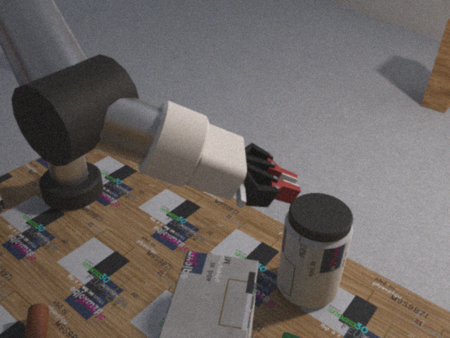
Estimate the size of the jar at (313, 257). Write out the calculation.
Physical size ≈ 14.9 cm
Endpoints: (307, 307), (323, 193)
Size in the image = √((323 - 307)² + (307 - 193)²) = 115 px
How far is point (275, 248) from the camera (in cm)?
67.7
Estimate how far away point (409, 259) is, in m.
1.597
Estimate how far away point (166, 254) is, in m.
0.662
